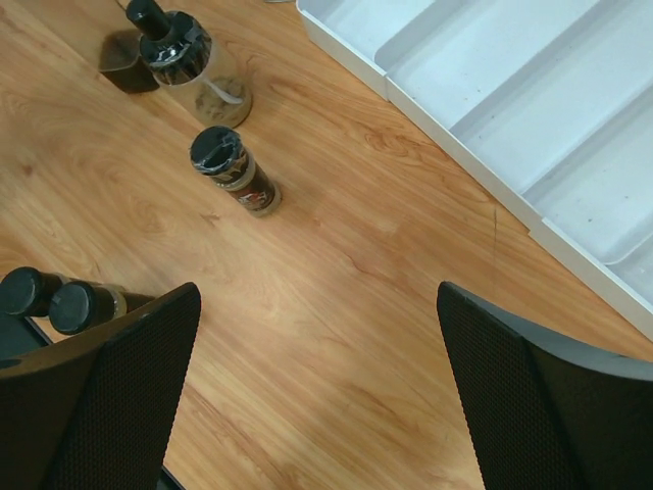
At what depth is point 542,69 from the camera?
0.356 meters

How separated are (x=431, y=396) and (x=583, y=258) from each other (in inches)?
6.11

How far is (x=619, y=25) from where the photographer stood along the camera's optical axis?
35.0 centimetres

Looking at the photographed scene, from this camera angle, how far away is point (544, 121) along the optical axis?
345 millimetres

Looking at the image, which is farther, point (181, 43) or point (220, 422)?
point (220, 422)

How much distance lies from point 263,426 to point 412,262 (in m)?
0.193

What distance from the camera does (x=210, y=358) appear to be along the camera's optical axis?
368 mm

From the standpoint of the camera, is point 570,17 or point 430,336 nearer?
point 430,336

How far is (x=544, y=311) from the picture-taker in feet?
1.030

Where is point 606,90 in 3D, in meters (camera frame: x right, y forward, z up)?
(0.247, 0.339, 0.133)

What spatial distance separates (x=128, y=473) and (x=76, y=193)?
1.447 feet

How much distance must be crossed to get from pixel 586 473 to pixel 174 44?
362mm

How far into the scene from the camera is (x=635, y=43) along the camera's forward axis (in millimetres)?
343

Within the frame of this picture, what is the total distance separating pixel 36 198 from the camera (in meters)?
0.462

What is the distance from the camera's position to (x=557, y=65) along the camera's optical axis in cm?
35.3

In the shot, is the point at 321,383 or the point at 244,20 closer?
the point at 321,383

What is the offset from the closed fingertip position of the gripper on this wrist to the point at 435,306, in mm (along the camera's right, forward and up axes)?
(97, 185, -33)

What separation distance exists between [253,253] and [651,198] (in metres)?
0.340

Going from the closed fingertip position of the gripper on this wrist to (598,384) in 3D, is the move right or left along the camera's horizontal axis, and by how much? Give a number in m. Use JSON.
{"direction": "right", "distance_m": 0.047}

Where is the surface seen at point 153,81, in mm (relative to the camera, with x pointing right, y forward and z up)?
(-194, 450, 186)

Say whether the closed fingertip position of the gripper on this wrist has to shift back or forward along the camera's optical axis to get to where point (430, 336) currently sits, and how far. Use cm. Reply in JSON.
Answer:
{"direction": "forward", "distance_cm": 18.0}

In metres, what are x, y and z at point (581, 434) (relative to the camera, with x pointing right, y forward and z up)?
(0.046, 0.069, -0.034)

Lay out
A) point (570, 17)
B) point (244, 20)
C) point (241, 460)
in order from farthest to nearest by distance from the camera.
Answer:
1. point (244, 20)
2. point (570, 17)
3. point (241, 460)

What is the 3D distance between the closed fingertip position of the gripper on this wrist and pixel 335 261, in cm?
21.4

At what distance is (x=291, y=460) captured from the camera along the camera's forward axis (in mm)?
330

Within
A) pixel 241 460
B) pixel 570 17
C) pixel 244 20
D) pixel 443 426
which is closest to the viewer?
pixel 443 426

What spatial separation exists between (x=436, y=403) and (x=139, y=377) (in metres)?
0.273
